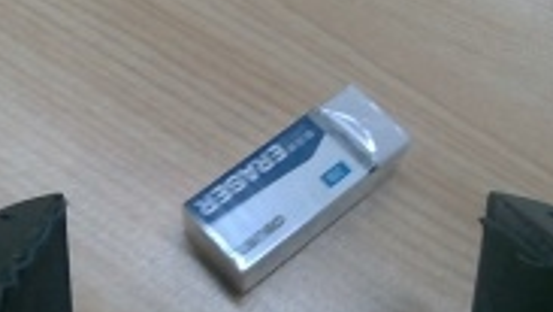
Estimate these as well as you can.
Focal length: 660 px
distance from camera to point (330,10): 15.7 cm.
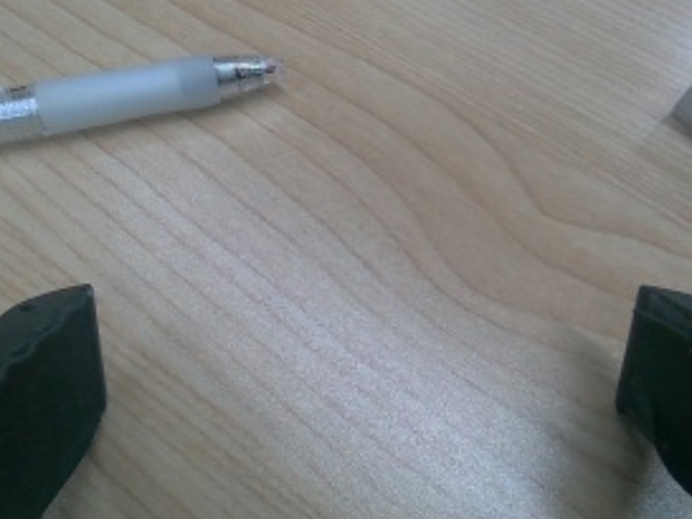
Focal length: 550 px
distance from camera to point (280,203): 11.7 cm.
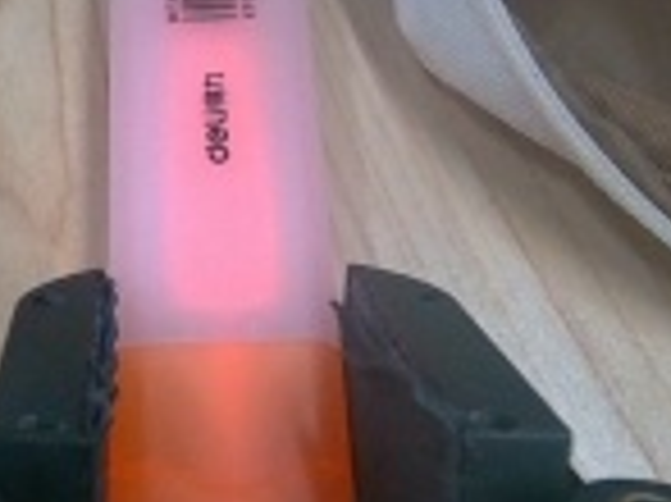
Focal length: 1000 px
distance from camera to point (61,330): 7.9 cm.
